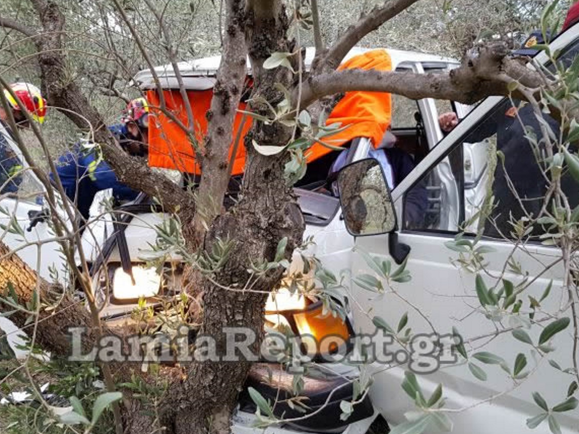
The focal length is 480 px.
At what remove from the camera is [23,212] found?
347cm

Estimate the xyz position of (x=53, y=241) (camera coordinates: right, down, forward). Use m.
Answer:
(-0.72, 0.07, 1.43)

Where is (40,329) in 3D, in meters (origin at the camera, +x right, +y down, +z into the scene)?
(-1.11, 0.50, 2.07)

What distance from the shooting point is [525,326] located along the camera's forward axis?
1245 millimetres

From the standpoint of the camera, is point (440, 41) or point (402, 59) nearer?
point (402, 59)

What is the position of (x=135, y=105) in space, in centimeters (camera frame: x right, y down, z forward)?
(-118, -86, 371)

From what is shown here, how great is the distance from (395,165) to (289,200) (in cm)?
205

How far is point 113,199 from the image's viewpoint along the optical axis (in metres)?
3.26

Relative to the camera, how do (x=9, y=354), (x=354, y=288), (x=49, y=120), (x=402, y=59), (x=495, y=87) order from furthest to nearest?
(x=49, y=120) → (x=402, y=59) → (x=354, y=288) → (x=9, y=354) → (x=495, y=87)

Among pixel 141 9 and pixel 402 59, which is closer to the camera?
pixel 402 59

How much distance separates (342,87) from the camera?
159 centimetres

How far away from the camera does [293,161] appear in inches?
53.6

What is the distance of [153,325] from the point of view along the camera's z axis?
224 cm

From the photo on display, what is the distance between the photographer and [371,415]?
2329mm

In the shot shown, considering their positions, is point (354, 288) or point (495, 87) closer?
point (495, 87)

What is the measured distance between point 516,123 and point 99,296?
2.25m

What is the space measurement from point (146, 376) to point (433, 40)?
5456 mm

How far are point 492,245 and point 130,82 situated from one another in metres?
2.09

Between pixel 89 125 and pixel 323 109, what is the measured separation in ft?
3.69

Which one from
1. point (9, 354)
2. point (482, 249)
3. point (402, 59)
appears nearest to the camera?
point (482, 249)

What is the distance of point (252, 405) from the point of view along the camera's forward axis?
232 centimetres

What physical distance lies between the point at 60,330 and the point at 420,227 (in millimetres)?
1692

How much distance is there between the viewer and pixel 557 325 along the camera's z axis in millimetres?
1154
